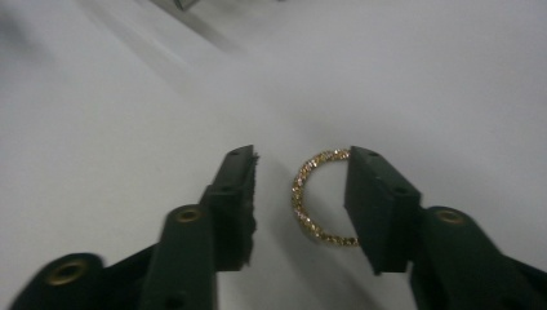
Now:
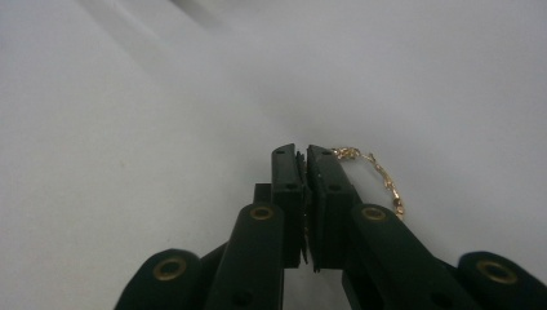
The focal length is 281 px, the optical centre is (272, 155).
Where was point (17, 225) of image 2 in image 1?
[78, 221]
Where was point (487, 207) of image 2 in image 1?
[489, 194]
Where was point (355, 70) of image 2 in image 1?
[358, 78]
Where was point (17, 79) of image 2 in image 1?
[77, 106]
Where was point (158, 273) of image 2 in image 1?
on the gripper
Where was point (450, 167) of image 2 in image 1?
[452, 159]
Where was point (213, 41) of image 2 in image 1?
[232, 63]
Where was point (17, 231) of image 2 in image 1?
[78, 226]
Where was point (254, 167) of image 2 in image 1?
[269, 167]
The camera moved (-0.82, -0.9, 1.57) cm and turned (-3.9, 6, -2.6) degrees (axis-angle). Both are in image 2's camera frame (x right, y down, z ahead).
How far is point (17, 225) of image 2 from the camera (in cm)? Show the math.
In image 1: (78, 221)
Lens distortion: small
Corrected for the turn = (78, 221) rotated by (3.9, -6, 2.6) degrees = (31, 196)
Parallax in y = 196 - 225 = -29 px
Pixels from centre = 196 - 155 = 41 px
Depth = (focal length · move down - pixels from centre · move ahead) / parallax = (281 · (-0.9) - 41 · 1.57) / (-29) = (-252.9 - 64.37) / (-29) = -317.27 / (-29) = 10.9 cm
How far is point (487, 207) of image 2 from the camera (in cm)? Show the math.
In image 1: (489, 194)
Lens distortion: small
Corrected for the turn = (489, 194) rotated by (3.9, -6, 2.6) degrees = (443, 181)
Parallax in x = 443 - 487 = -44 px
Pixels from centre = 443 - 272 = 171 px
Depth = (focal length · move right - pixels from centre · move ahead) / parallax = (281 · (-0.82) - 171 · 1.57) / (-44) = (-230.42 - 268.47) / (-44) = -498.89 / (-44) = 11.3 cm
